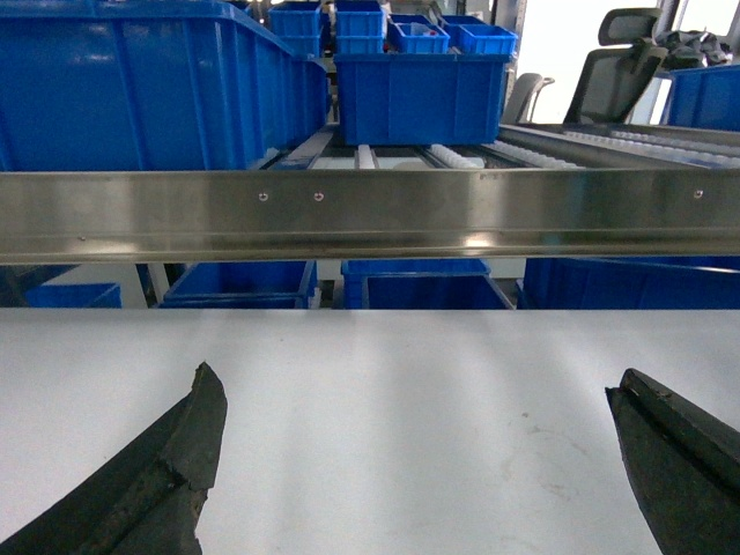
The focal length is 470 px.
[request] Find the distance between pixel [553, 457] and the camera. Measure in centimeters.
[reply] Maybe 39.7 cm.
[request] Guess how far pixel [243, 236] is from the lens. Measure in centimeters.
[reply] Maybe 49.4 cm.
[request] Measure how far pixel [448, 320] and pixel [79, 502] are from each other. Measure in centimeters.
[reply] Somewhere around 52.2 cm.
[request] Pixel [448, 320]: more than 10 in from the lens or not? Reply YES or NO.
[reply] YES.
